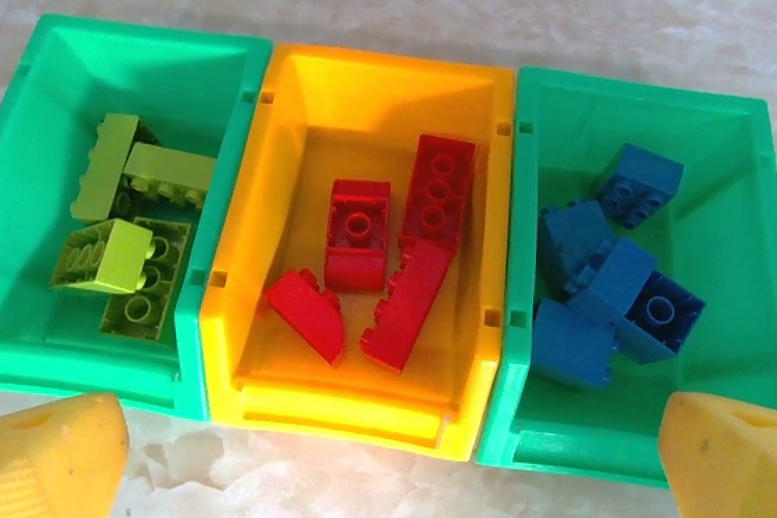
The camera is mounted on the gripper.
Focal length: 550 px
Lining my fingers up with the orange bin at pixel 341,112 takes a sideways move of 1.1in to the left.
Straight-line range from the fingertips to the blue brick at pixel 643,179: 9.0in.
The distance separating the small blue lego at pixel 655,328 from the fingertips is 8.2in.
In the gripper's forward direction, the gap from the tips to the orange bin measures 9.2in.
